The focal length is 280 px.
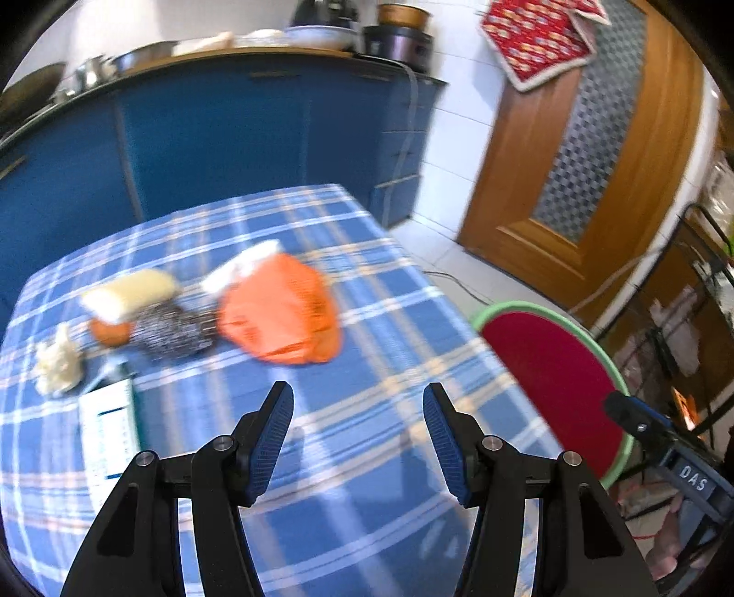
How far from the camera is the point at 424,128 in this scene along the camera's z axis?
1.074 m

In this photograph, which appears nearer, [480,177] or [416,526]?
[416,526]

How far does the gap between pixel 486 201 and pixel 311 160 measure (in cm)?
80.5

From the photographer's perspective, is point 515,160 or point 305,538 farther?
point 515,160

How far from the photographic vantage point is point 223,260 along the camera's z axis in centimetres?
26.4

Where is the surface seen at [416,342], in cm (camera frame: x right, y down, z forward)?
(4.4, 2.2, 22.0)

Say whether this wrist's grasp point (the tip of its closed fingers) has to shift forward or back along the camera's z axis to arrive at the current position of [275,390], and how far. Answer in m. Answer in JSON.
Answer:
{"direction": "back", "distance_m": 0.022}

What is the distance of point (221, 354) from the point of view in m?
0.192

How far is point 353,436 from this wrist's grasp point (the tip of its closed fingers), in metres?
0.053

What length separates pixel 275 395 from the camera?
0.344 feet

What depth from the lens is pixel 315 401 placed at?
17.8 cm

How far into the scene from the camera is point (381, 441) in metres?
0.164

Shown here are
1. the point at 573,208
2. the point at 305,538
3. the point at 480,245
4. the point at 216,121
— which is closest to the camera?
the point at 305,538

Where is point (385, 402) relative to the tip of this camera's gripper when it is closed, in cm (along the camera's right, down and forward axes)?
(1.7, 2.4, 5.2)

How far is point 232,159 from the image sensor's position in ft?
1.784

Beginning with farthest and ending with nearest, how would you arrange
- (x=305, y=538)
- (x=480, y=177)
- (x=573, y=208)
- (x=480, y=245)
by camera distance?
(x=480, y=245) > (x=480, y=177) > (x=573, y=208) > (x=305, y=538)

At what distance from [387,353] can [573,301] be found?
1338 mm

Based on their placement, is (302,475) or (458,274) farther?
(458,274)

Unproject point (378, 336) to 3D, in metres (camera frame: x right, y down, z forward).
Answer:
(0.014, 0.017, 0.220)

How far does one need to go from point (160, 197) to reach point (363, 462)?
2.034 feet

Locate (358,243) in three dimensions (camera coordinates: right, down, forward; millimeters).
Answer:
(-2, -78, 304)

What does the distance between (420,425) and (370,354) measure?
6.4 centimetres

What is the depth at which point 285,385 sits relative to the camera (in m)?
0.113

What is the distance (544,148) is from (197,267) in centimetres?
122.8

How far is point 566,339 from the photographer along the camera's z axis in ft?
1.001

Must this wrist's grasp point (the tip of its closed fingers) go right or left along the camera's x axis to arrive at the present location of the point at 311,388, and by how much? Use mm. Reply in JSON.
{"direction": "left", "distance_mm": 33}

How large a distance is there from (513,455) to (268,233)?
1.013ft
